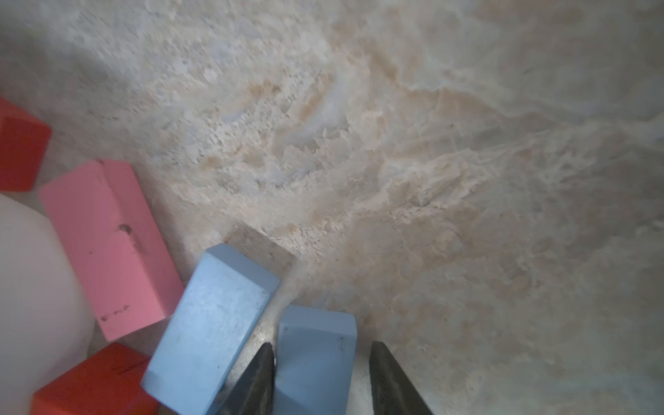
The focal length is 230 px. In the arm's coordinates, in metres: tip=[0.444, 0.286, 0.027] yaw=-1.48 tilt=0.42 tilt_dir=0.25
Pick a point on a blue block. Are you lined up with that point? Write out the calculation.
Blue block: pixel (229, 290)
Spot straight below the gripper: (323, 353)
Gap right in the image ≈ -0.035 m
Gap up in the image ≈ 0.026 m
Image right, in the arm's axes = (cos(yaw), sin(yaw)) = (cos(-1.48), sin(-1.48)) = (0.091, -0.996)
Image up, in the arm's axes = (-sin(yaw), cos(yaw)) = (0.996, 0.091)
Move = gap right × image right + gap up × image up = -0.035 × (0.091, -0.996) + 0.026 × (0.996, 0.091) = (0.023, 0.037) m
Goal = tip + move = (0.444, 0.286) + (0.023, 0.037) = (0.467, 0.323) m
Length of the move = √(0.023² + 0.037²) = 0.044 m
Lined up (within 0.02 m)? 0.044 ≥ 0.02, so no
